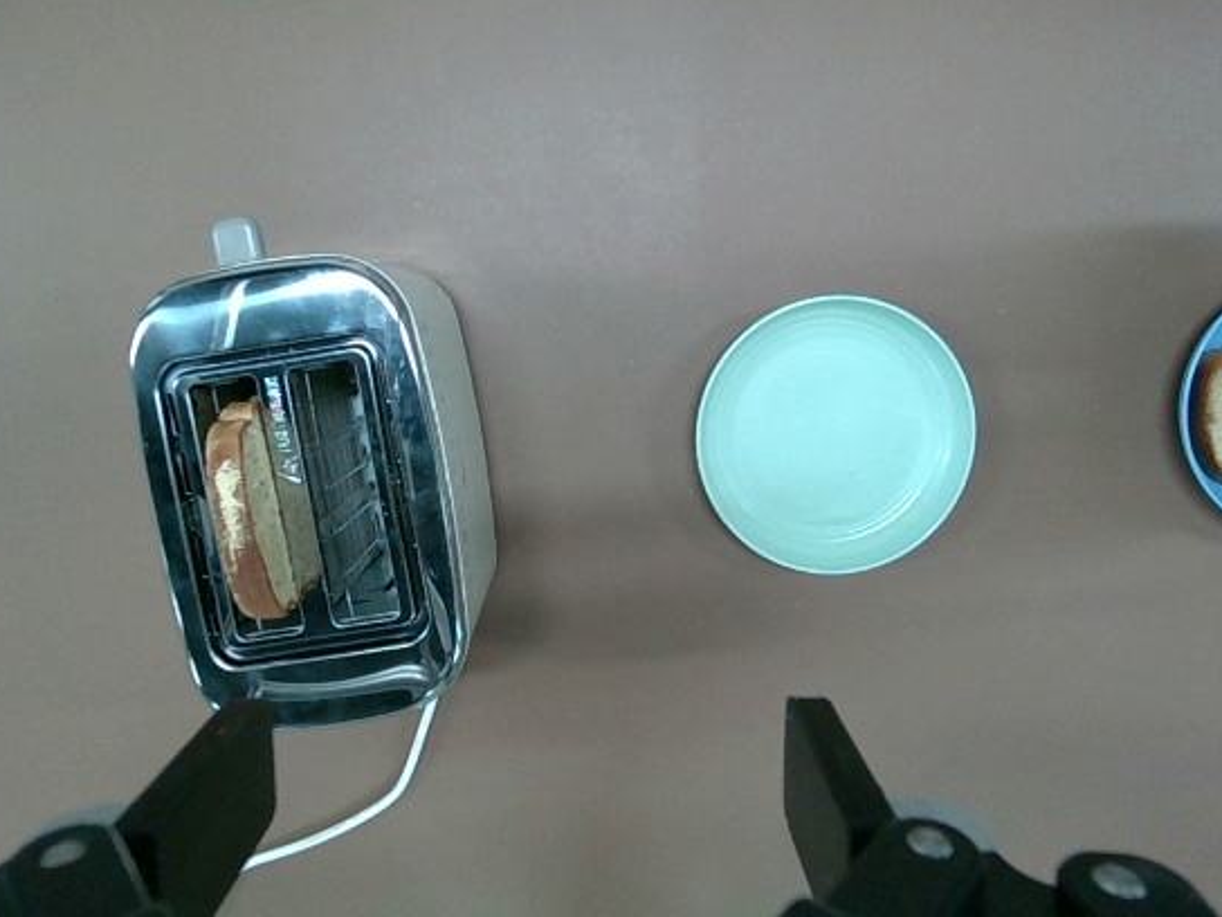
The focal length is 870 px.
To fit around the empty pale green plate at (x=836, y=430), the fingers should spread 199 mm.
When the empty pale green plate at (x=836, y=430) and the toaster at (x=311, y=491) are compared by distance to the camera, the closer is the toaster.
